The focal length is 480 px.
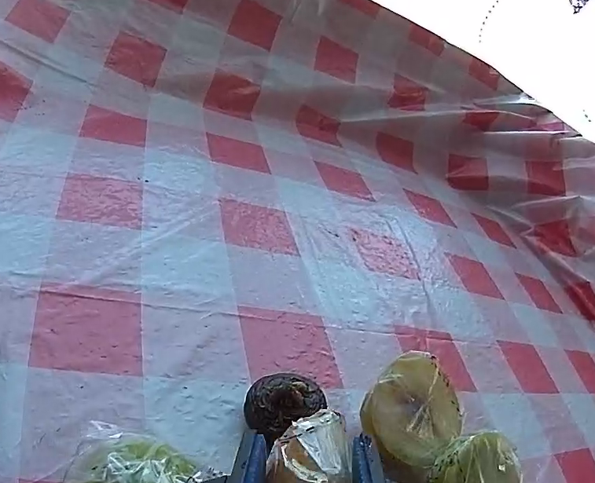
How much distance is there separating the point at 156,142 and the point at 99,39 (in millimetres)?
149

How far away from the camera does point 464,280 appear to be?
435 millimetres

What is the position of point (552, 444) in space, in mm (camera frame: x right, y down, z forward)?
(193, 146, 304)

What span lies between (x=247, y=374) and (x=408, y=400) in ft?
0.280

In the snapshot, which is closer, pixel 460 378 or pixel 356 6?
pixel 460 378

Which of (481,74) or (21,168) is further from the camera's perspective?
(481,74)

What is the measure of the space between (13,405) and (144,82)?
360 mm

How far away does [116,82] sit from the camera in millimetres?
428

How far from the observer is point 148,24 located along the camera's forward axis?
0.470 meters

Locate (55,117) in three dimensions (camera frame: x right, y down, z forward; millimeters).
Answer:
(-200, -111, 361)

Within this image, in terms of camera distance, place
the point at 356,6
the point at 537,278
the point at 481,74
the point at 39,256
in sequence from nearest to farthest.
the point at 39,256 < the point at 537,278 < the point at 356,6 < the point at 481,74

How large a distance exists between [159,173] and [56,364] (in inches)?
7.54

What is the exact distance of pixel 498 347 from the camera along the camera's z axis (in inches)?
14.59

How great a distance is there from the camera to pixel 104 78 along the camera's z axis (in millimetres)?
420

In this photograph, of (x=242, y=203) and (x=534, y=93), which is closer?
(x=242, y=203)

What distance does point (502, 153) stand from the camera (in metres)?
0.639

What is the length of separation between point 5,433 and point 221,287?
15.4 cm

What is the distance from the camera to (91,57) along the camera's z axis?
1.369 feet

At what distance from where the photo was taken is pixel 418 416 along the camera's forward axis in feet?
0.762

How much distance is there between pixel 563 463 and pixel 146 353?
30.1cm

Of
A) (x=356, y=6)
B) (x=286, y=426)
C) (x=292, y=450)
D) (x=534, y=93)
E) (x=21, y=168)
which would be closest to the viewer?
(x=292, y=450)

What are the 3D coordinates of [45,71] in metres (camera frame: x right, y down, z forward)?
(-0.222, -0.161, 0.374)

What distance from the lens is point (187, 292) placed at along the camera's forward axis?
0.897 ft
